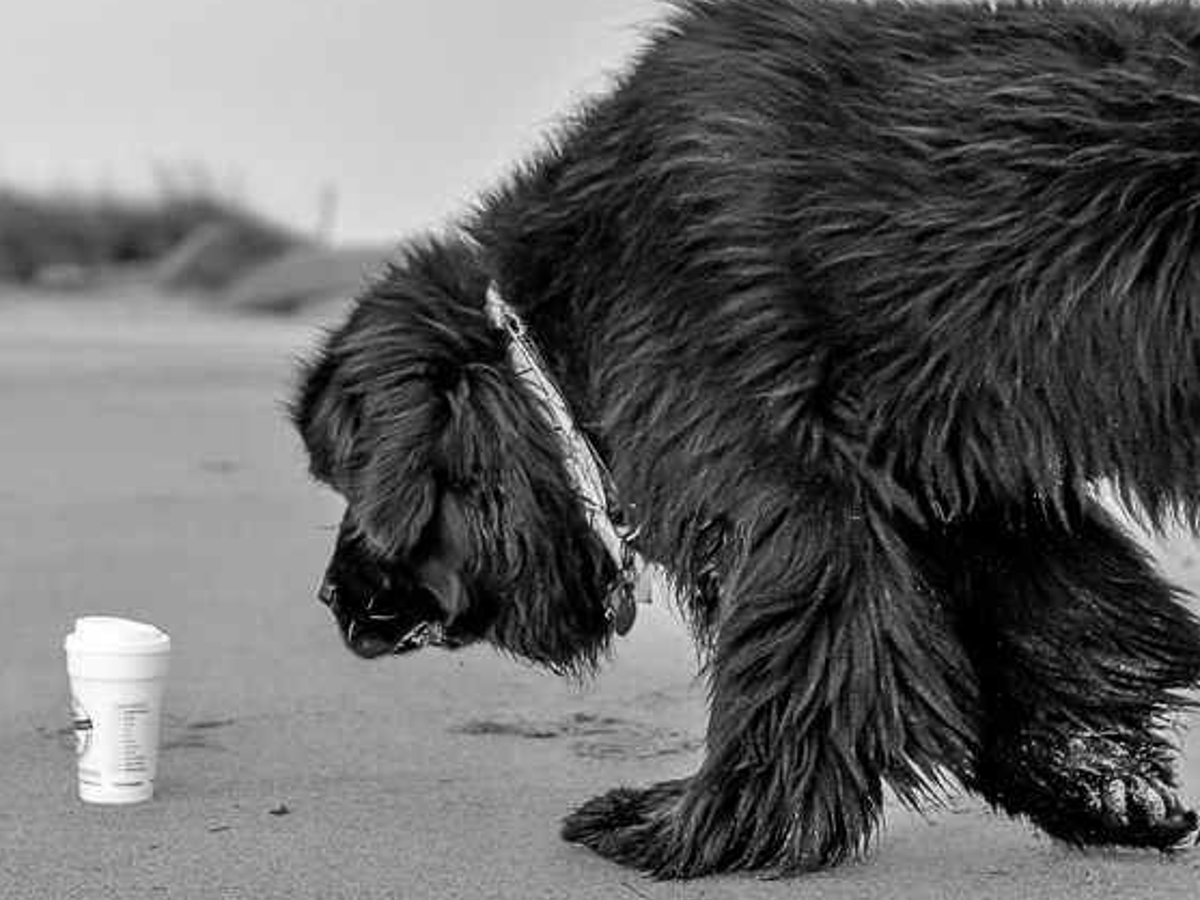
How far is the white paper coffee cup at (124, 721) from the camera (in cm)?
343.8
